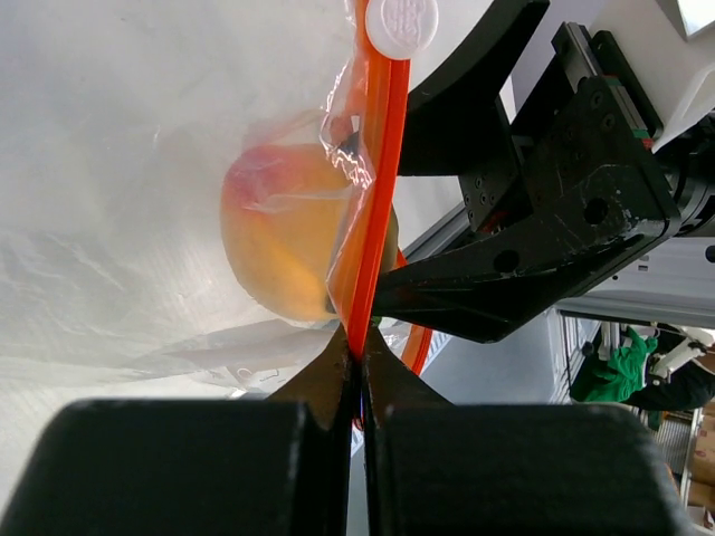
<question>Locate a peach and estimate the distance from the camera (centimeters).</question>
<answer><286, 240>, 18.1 centimeters</answer>
